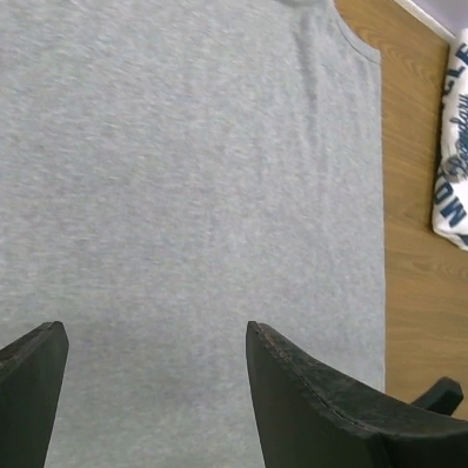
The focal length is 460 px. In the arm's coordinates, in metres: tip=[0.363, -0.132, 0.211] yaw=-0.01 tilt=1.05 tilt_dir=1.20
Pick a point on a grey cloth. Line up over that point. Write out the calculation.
Grey cloth: at (187, 186)
Where the gripper would land: (16, 318)
Gap right in the picture ≈ 0.137 m
Gap up in the picture ≈ 0.108 m
Picture right, in the arm's axes = (cos(yaw), sin(yaw)) = (cos(-0.01), sin(-0.01)) = (1.000, -0.010)
Picture up, in the arm's axes = (-sin(yaw), cos(yaw)) = (0.010, 1.000)
Move = gap right × picture right + gap up × picture up = 0.137 × (1.000, -0.010) + 0.108 × (0.010, 1.000) = (0.138, 0.107) m
New position = tip + move = (0.363, -0.132) + (0.138, 0.107) = (0.501, -0.025) m
Length of the move = √(0.138² + 0.107²) = 0.175 m
Lined up before moving (within 0.02 m)? 0.175 ≥ 0.02, so no
